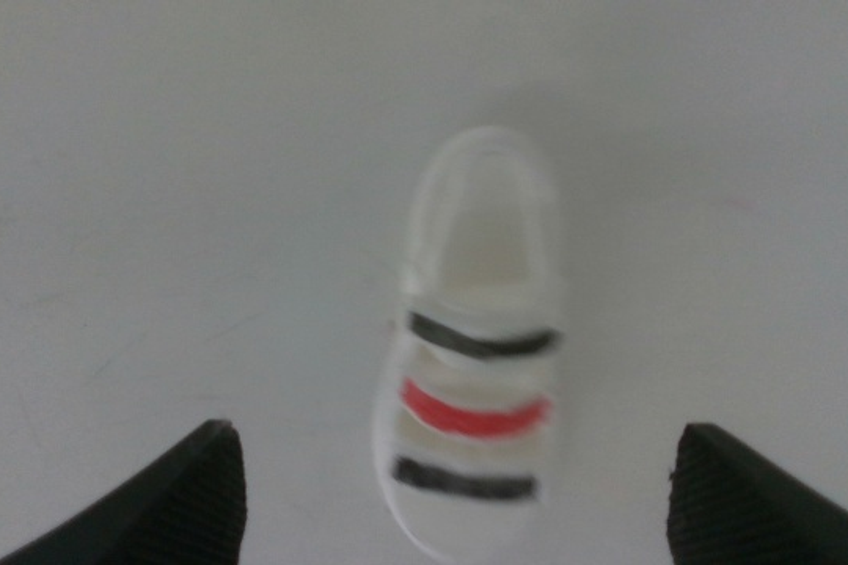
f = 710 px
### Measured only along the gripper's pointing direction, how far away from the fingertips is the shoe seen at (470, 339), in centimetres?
~8.8 centimetres

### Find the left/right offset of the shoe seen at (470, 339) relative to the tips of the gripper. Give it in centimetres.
0.8 centimetres to the right

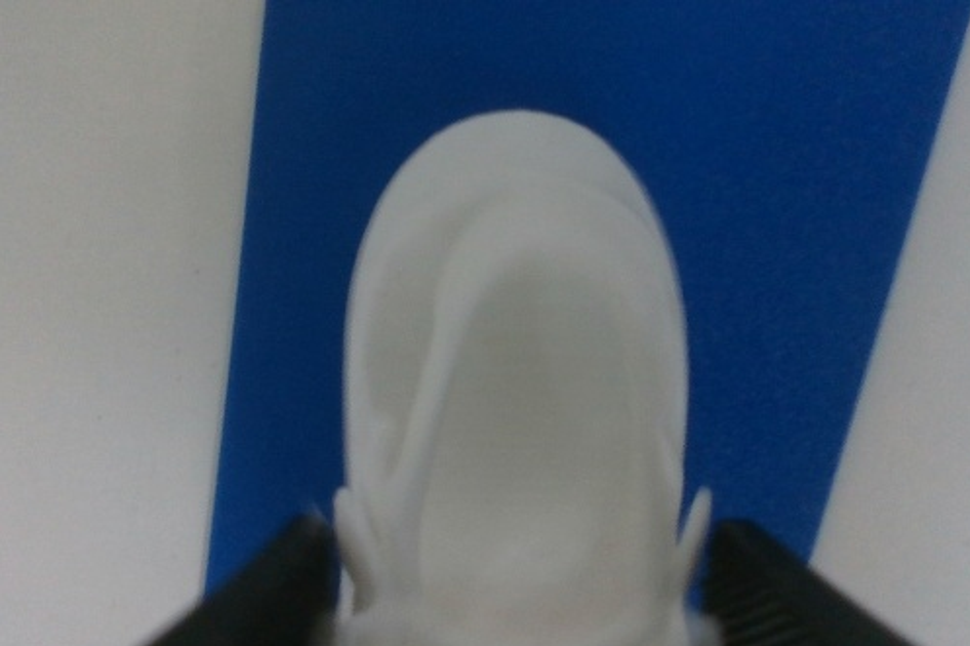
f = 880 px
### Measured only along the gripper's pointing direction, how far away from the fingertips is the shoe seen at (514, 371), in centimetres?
~2.9 centimetres

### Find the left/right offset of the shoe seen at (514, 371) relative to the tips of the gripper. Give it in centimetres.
0.1 centimetres to the right

